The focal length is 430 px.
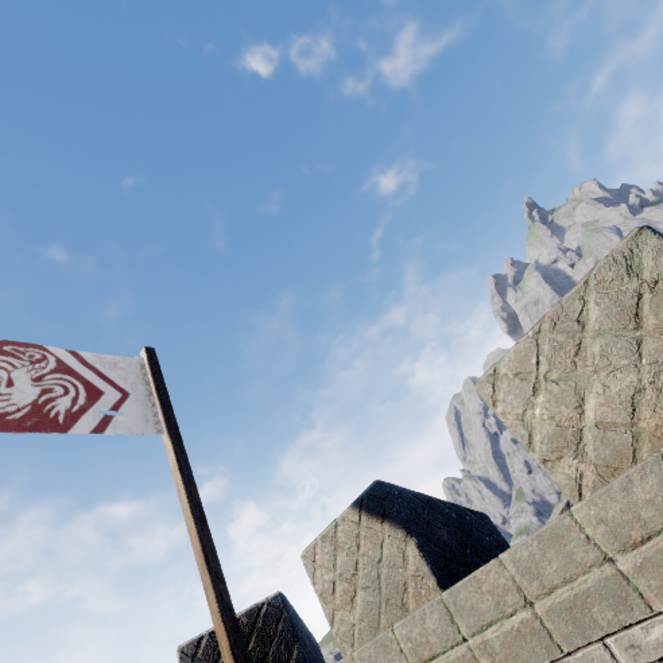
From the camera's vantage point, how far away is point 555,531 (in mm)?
2311

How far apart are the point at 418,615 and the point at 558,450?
1.45m

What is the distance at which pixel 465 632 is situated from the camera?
2557 millimetres

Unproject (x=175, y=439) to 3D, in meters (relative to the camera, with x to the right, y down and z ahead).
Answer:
(-2.01, 1.42, 5.33)

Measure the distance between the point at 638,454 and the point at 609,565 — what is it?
608mm

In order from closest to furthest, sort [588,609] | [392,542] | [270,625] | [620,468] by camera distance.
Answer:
1. [588,609]
2. [620,468]
3. [392,542]
4. [270,625]

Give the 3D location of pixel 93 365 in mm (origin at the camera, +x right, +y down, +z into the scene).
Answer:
(-3191, 488, 5579)

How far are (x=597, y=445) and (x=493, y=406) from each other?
25.2 inches

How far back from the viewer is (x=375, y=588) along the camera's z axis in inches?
134

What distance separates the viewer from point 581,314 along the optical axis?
267cm

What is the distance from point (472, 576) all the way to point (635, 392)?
1.42 meters

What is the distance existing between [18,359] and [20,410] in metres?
0.80

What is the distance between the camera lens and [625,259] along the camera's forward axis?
2.56 metres

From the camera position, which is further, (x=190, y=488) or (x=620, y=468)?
(x=190, y=488)

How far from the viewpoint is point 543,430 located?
271cm

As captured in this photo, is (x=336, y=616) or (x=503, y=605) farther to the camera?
(x=336, y=616)

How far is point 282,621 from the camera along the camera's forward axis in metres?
4.60

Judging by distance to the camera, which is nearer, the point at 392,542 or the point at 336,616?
the point at 392,542

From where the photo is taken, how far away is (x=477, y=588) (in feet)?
8.37

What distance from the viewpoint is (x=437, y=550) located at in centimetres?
328

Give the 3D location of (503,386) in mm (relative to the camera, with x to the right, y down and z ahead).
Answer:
(1142, 387, 2935)

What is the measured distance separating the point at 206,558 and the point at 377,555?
2033mm

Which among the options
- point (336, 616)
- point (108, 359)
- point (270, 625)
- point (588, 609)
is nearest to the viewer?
point (588, 609)
